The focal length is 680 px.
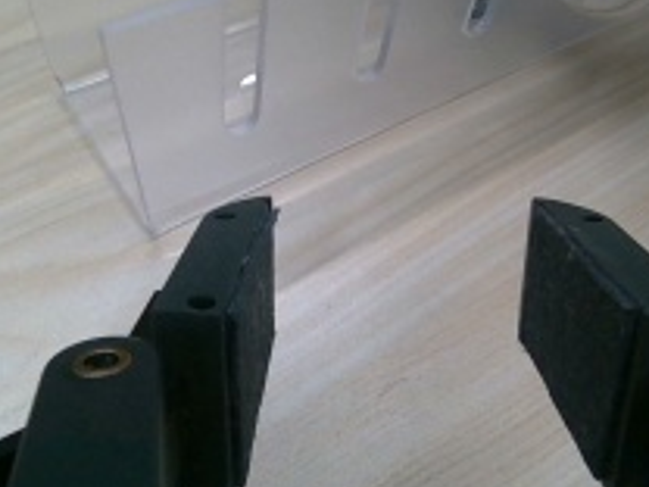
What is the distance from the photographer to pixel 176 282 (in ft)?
0.282

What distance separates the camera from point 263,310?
106mm

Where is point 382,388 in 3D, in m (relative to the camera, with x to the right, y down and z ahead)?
(0.014, 0.035, 0.164)

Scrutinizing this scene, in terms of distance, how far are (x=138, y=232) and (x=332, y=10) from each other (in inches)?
3.09

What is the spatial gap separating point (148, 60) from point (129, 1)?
0.074 meters

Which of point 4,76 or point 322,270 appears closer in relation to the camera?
point 322,270

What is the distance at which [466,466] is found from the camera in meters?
0.154

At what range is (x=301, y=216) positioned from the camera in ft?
0.631

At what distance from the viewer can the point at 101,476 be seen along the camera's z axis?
0.193 ft

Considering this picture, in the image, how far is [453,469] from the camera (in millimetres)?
153

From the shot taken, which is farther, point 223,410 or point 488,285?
point 488,285

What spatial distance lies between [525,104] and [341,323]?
0.344ft

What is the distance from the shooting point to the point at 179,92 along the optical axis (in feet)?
0.497

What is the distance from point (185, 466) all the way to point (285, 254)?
0.104 meters

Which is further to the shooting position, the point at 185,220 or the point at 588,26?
the point at 588,26

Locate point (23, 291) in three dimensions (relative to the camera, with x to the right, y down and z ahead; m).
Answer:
(-0.076, 0.012, 0.174)

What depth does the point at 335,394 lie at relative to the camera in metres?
0.162
